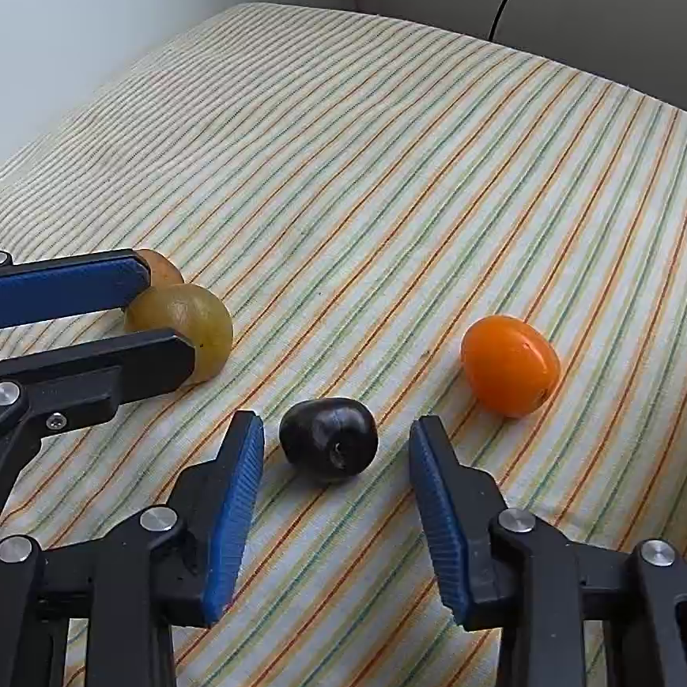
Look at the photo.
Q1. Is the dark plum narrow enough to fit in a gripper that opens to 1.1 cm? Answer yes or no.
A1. No

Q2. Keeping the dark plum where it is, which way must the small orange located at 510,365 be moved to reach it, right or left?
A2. Left

